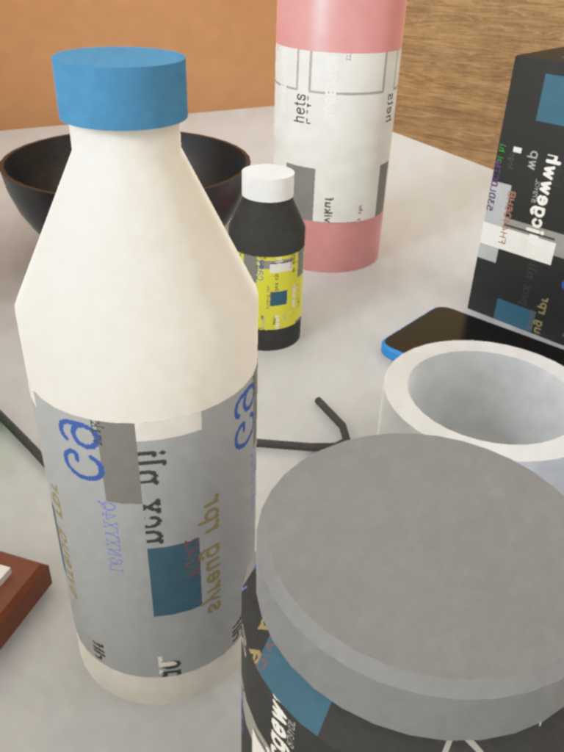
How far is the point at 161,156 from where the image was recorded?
0.544 feet

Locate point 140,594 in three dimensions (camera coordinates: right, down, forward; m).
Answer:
(-0.042, 0.065, 0.211)

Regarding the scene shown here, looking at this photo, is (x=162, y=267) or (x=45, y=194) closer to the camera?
(x=162, y=267)

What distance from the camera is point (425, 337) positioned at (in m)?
0.45

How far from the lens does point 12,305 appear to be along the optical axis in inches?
19.07

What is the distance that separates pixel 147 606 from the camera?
214 mm

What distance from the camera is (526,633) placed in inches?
4.58

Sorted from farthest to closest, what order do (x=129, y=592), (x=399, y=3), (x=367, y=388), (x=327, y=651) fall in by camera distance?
(x=399, y=3), (x=367, y=388), (x=129, y=592), (x=327, y=651)

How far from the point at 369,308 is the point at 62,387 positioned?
344 millimetres

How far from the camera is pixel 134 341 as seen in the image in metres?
0.17

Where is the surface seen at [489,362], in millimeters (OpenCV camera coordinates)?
(104, -7, 357)

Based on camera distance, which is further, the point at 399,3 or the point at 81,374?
the point at 399,3

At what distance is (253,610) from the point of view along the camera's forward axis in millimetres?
140

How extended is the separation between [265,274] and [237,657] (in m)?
0.23

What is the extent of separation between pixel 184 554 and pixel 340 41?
0.37 metres

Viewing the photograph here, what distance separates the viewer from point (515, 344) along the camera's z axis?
44.3cm

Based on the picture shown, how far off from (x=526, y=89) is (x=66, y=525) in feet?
1.18
